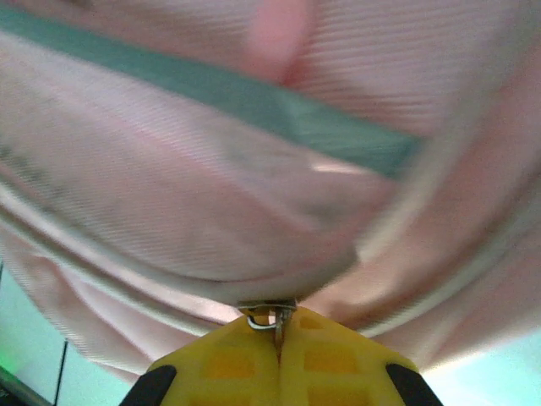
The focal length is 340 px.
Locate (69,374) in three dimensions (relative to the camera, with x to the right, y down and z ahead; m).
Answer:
(-0.159, 0.133, 0.262)

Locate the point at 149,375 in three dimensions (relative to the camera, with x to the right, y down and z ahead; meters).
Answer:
(-0.022, 0.031, 0.060)

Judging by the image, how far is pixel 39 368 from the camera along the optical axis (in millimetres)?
278

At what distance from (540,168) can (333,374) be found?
79mm

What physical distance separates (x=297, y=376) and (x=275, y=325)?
0.020m

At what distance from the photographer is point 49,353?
0.895 feet

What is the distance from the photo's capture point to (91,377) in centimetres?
25.2

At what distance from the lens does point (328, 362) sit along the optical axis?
71 mm

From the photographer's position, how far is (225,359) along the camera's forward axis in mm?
71

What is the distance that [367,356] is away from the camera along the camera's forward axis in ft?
0.216

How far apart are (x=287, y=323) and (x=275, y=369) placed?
0.064 ft

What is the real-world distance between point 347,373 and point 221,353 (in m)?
0.026

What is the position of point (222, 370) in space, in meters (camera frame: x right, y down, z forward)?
(-0.009, 0.031, 0.063)

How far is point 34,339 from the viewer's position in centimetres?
28.1

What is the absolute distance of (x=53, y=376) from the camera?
0.887ft

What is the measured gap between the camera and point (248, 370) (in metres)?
0.063
